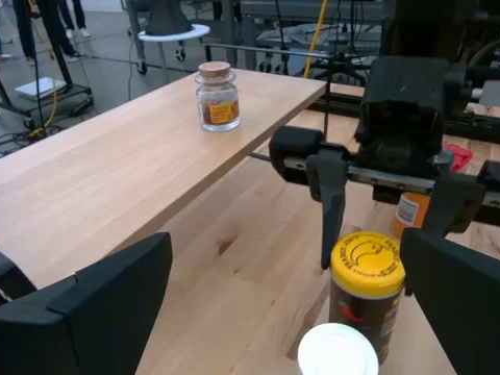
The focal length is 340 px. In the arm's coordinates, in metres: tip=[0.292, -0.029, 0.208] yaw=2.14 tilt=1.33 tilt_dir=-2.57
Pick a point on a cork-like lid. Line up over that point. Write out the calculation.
Cork-like lid: at (216, 68)
Going straight down, the gripper lands at: (279, 365)
Gap right in the image ~ -0.049 m
Gap up in the image ~ 0.246 m
Image right, in the arm's axes = (cos(yaw), sin(yaw)) = (cos(2.14), sin(2.14)) = (-0.539, 0.842)
Image up, in the arm's axes = (-sin(yaw), cos(yaw)) = (-0.842, -0.539)
Move = gap right * image right + gap up * image up = -0.049 * (-0.539, 0.842) + 0.246 * (-0.842, -0.539) = (-0.181, -0.174) m
New position = tip + move = (0.292, -0.029) + (-0.181, -0.174) = (0.111, -0.203) m
Distance to move = sqrt((-0.181)**2 + (-0.174)**2) = 0.251 m
Lined up already (within 0.02 m)? 0.251 >= 0.02, so no
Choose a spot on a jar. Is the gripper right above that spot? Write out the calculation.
Jar: at (216, 92)
Going straight down, the gripper lands at: (279, 365)
Gap right in the image ~ -0.049 m
Gap up in the image ~ 0.237 m
Image right, in the arm's axes = (cos(yaw), sin(yaw)) = (cos(2.14), sin(2.14)) = (-0.539, 0.842)
Image up, in the arm's axes = (-sin(yaw), cos(yaw)) = (-0.842, -0.539)
Move = gap right * image right + gap up * image up = -0.049 * (-0.539, 0.842) + 0.237 * (-0.842, -0.539) = (-0.173, -0.169) m
New position = tip + move = (0.292, -0.029) + (-0.173, -0.169) = (0.119, -0.198) m
Distance to move = sqrt((-0.173)**2 + (-0.169)**2) = 0.242 m
Lined up (within 0.02 m)? 0.242 >= 0.02, so no
